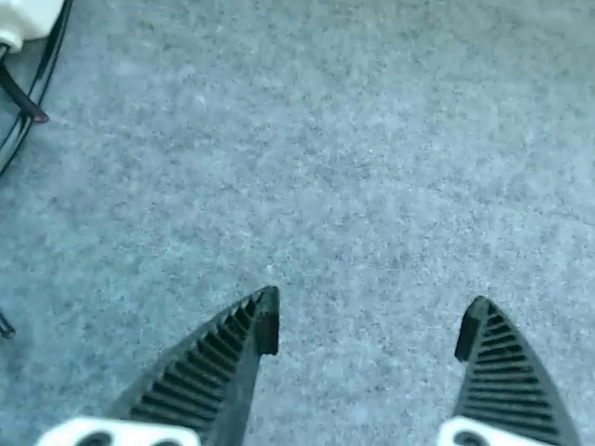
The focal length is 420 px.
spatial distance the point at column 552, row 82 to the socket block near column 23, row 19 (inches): 10.6
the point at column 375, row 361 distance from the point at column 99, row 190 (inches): 4.9
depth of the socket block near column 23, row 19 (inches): 6.4
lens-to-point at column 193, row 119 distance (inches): 7.2
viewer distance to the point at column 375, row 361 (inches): 6.4
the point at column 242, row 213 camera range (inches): 6.8
